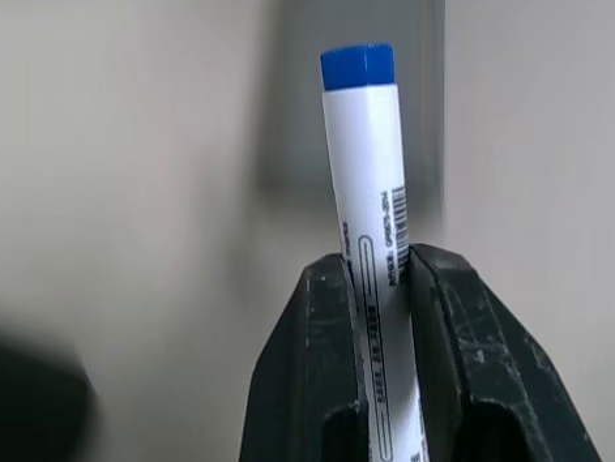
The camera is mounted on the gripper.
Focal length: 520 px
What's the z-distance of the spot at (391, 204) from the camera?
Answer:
Approximately 3.7 in
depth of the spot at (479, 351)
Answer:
Approximately 2.6 in
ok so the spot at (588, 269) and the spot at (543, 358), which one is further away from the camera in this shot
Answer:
The spot at (588, 269)
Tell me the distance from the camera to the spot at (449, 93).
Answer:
Approximately 7.3 in
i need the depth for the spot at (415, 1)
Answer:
Approximately 7.7 in
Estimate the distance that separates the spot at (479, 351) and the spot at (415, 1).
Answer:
Approximately 6.5 in
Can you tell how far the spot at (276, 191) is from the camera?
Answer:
Approximately 7.0 in
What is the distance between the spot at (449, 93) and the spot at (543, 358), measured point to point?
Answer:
Approximately 5.5 in
